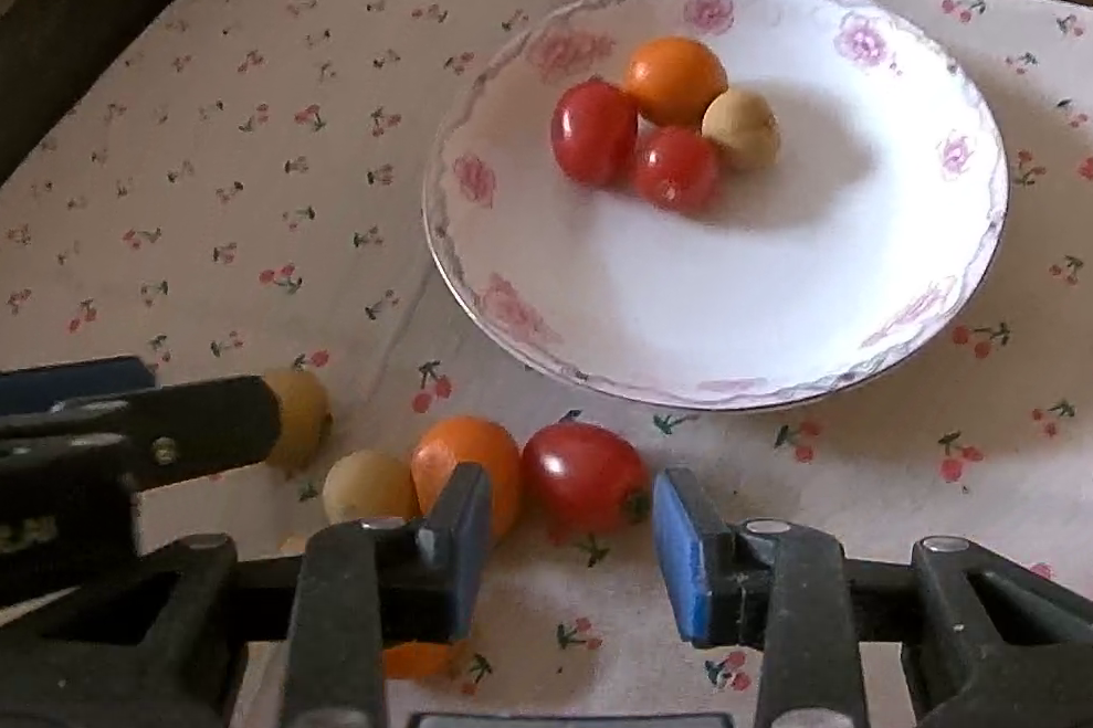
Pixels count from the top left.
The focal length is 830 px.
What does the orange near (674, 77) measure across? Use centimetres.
roughly 3.3 centimetres
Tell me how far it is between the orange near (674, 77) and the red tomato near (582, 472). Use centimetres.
roughly 14.0 centimetres
